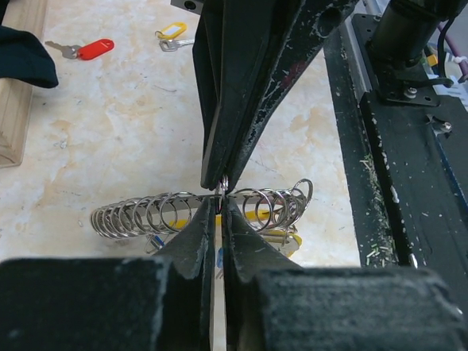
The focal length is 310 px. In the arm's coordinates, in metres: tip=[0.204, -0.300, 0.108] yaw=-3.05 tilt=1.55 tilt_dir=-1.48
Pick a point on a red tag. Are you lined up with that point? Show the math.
Red tag: pixel (101, 46)
Going straight down, the gripper lands at: (219, 205)
Error right in the picture ≈ -0.145 m
Error up in the picture ≈ 0.269 m
Picture right, in the arm's axes = (cos(yaw), sin(yaw)) = (cos(-3.05), sin(-3.05)) = (-0.996, -0.091)
Picture up, in the arm's axes = (-sin(yaw), cos(yaw)) = (0.091, -0.996)
Move = error right × picture right + error up × picture up = -0.145 × (-0.996, -0.091) + 0.269 × (0.091, -0.996) = (0.169, -0.255) m
New position = tip + move = (0.204, -0.300) + (0.169, -0.255) = (0.373, -0.555) m
Distance to move = √(0.169² + (-0.255)²) = 0.306 m
Lined up (within 0.02 m)? 0.306 ≥ 0.02, so no
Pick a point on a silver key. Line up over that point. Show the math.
Silver key: pixel (172, 45)
Going straight down, the gripper lands at: (219, 205)
Error right in the picture ≈ -0.061 m
Error up in the picture ≈ 0.285 m
Picture right, in the arm's axes = (cos(yaw), sin(yaw)) = (cos(-3.05), sin(-3.05)) = (-0.996, -0.091)
Picture up, in the arm's axes = (-sin(yaw), cos(yaw)) = (0.091, -0.996)
Move = error right × picture right + error up × picture up = -0.061 × (-0.996, -0.091) + 0.285 × (0.091, -0.996) = (0.087, -0.278) m
New position = tip + move = (0.204, -0.300) + (0.087, -0.278) = (0.291, -0.578) m
Distance to move = √(0.087² + (-0.278)²) = 0.291 m
Lined up already (within 0.02 m)? 0.291 ≥ 0.02, so no
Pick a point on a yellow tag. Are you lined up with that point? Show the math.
Yellow tag: pixel (175, 29)
Going straight down, the gripper lands at: (219, 205)
Error right in the picture ≈ -0.059 m
Error up in the picture ≈ 0.319 m
Picture right, in the arm's axes = (cos(yaw), sin(yaw)) = (cos(-3.05), sin(-3.05)) = (-0.996, -0.091)
Picture up, in the arm's axes = (-sin(yaw), cos(yaw)) = (0.091, -0.996)
Move = error right × picture right + error up × picture up = -0.059 × (-0.996, -0.091) + 0.319 × (0.091, -0.996) = (0.088, -0.312) m
New position = tip + move = (0.204, -0.300) + (0.088, -0.312) = (0.292, -0.612) m
Distance to move = √(0.088² + (-0.312)²) = 0.324 m
Lined up (within 0.02 m)? 0.324 ≥ 0.02, so no
